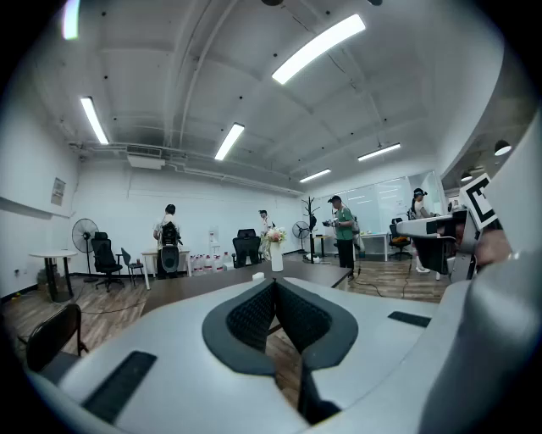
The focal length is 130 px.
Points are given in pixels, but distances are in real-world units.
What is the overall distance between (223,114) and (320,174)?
3194 millimetres

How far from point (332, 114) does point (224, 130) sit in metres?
2.644

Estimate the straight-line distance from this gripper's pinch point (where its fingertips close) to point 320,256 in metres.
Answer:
4.631

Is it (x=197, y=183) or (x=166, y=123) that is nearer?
(x=166, y=123)

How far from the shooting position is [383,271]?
6.921 ft

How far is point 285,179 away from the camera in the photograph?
5.539m

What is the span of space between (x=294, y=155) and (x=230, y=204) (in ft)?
9.050

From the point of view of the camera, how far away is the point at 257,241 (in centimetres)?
227.7

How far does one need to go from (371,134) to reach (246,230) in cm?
414.1

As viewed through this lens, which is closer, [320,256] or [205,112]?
[205,112]

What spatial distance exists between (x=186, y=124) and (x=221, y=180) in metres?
1.883

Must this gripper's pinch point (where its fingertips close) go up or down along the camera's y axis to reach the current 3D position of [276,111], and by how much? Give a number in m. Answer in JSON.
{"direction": "up", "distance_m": 2.364}

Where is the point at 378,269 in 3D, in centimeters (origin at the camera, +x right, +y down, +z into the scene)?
(239.8, 121.5, 229.8)

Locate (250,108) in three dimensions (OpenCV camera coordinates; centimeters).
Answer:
(-46.4, -225.3, 219.3)

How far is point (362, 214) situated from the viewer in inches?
149.13

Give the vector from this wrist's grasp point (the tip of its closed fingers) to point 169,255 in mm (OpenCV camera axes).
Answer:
(-1610, 570, 1529)

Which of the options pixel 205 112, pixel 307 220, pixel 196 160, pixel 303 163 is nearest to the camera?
pixel 205 112

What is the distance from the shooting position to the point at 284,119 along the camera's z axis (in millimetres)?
2628

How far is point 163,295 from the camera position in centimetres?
48.6

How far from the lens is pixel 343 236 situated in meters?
2.247

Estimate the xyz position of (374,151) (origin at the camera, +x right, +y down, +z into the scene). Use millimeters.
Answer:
(2661, -1680, 2602)

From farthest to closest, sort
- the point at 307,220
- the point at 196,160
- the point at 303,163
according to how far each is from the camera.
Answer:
the point at 307,220 > the point at 303,163 > the point at 196,160

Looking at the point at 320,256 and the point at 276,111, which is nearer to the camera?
the point at 276,111

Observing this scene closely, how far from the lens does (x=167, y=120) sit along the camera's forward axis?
5.541 feet

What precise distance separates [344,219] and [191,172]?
3681mm

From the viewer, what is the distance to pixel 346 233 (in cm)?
221.7

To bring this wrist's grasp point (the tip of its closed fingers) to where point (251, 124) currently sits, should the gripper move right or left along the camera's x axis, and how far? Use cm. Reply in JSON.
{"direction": "left", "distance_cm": 52.1}
